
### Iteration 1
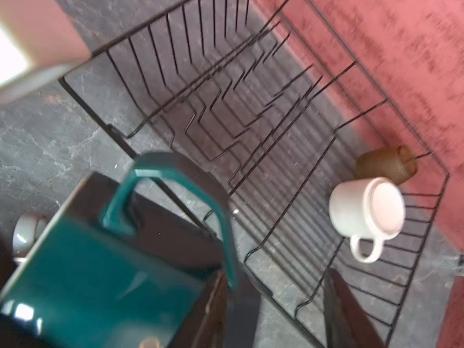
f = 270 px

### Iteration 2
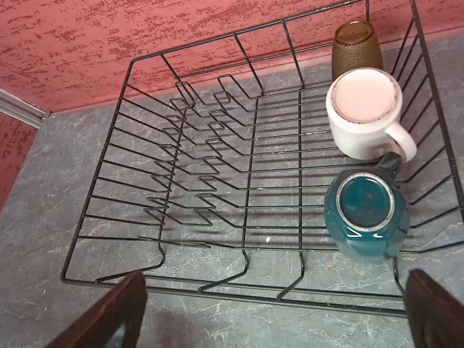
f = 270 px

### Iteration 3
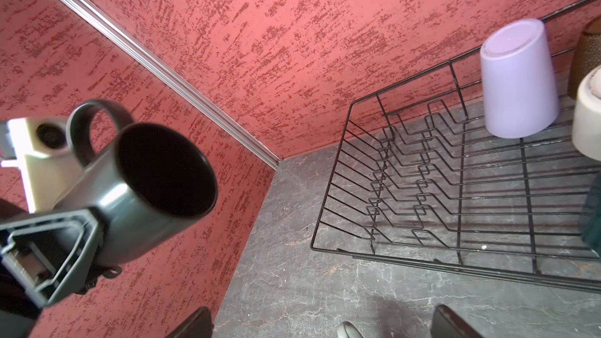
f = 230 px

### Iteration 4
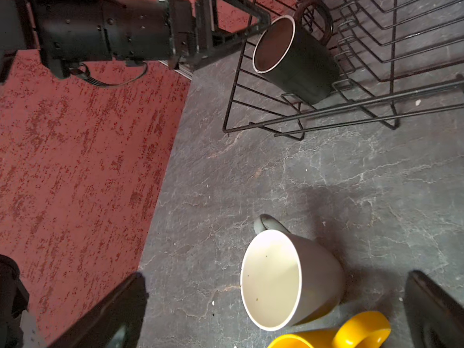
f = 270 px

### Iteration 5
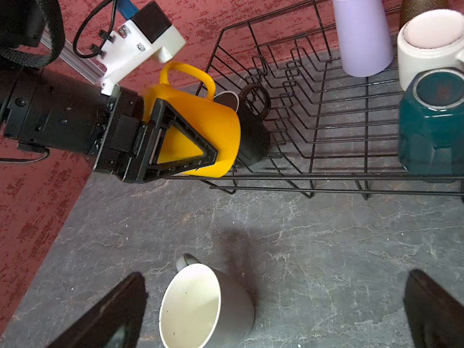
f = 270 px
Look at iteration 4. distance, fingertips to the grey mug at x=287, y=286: 22.9 centimeters
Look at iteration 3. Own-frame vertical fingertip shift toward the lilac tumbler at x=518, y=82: up
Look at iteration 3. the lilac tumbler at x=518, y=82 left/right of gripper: right
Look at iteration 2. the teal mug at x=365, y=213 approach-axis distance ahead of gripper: 10.8 centimeters
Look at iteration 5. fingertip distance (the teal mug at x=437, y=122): 22.5 centimeters
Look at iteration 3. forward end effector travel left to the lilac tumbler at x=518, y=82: 25.6 centimeters
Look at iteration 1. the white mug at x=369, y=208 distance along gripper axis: 22.7 centimeters
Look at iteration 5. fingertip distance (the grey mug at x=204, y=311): 29.8 centimeters
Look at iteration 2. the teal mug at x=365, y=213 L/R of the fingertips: right
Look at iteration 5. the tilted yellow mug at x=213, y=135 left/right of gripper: left
